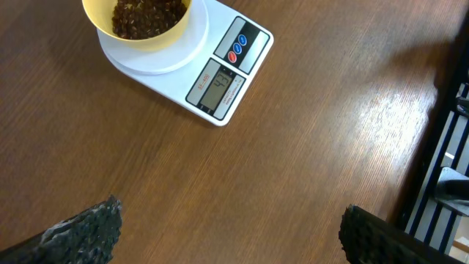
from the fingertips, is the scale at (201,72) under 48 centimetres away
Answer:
Yes.
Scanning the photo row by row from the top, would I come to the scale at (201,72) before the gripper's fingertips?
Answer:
Yes.
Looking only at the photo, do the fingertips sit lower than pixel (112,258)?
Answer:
No.
